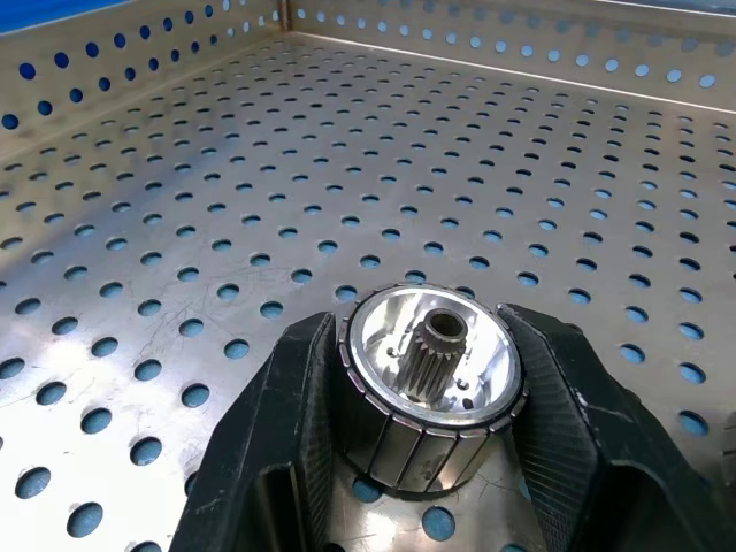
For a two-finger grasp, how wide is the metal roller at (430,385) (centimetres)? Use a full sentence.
The metal roller at (430,385) has a width of 3.4 centimetres.

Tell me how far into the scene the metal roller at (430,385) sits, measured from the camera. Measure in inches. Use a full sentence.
The metal roller at (430,385) sits 3.2 inches from the camera.

